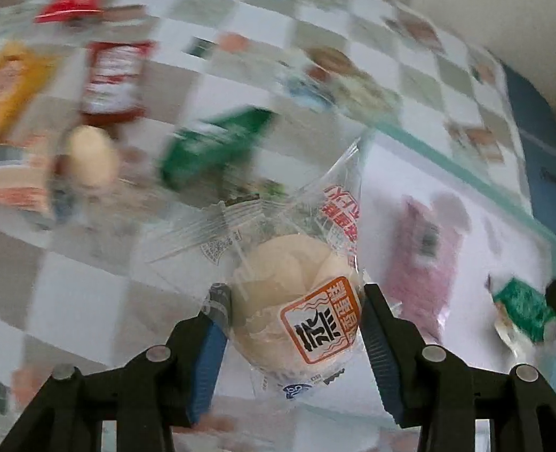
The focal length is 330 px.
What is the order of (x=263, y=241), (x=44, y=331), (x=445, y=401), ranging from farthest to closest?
(x=44, y=331) > (x=263, y=241) > (x=445, y=401)

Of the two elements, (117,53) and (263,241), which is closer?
(263,241)

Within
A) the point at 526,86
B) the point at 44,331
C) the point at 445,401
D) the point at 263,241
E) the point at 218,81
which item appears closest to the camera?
the point at 445,401

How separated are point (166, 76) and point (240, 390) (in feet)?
0.829

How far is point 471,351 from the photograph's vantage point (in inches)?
9.65

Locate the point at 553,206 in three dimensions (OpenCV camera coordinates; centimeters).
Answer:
(40.2, -2.3, 35.3)

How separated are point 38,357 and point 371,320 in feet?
0.691

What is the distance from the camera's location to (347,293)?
10.0 cm

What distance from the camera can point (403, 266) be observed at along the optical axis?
0.746 ft

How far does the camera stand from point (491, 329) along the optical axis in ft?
0.845

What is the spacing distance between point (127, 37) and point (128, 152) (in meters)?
0.131

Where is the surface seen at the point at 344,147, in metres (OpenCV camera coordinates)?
(0.057, -0.068, 0.275)

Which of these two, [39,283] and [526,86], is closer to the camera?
[39,283]

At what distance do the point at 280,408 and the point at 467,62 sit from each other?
1.638 ft

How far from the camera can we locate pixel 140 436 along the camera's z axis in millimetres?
52

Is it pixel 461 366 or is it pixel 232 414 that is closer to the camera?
pixel 461 366

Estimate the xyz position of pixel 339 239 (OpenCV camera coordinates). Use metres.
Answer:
(0.020, 0.004, 0.106)

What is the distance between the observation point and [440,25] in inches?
15.39

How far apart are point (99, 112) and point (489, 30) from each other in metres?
0.574

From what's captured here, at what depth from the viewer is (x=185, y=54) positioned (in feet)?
0.860

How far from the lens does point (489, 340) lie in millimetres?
254

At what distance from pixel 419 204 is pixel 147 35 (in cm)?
29.4

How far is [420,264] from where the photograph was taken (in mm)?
217
